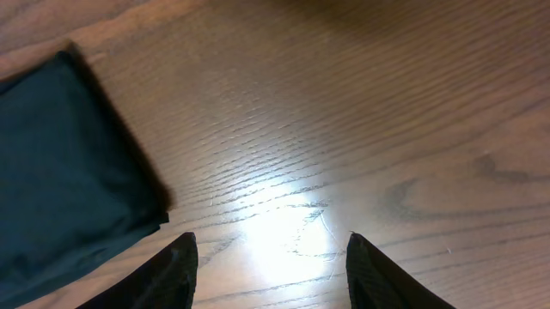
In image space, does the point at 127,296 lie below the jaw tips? Yes
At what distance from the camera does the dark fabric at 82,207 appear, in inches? 9.1 inches
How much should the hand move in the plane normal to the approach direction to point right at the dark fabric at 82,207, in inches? Left 6.3 inches, then down 2.6 inches
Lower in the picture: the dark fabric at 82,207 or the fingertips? The fingertips
